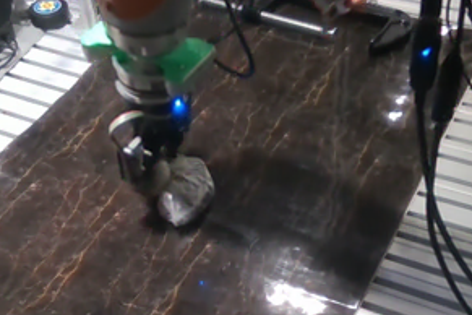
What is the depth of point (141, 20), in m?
0.791
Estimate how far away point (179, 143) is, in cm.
103.7
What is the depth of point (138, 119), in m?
0.924
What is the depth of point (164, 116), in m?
0.920
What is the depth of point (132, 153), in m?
0.933
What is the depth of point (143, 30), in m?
0.802
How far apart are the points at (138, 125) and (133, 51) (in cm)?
12.0
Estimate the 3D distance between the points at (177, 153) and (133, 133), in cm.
11.3
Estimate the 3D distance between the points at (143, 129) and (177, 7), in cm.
18.0
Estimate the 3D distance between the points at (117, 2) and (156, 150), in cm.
23.4
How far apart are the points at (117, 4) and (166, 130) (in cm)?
23.1
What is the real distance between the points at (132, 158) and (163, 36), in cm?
17.3
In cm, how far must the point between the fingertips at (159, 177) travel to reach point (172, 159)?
3.6
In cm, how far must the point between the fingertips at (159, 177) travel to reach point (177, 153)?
4.2
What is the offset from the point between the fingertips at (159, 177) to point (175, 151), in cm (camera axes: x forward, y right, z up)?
-0.2, 2.3, 3.6
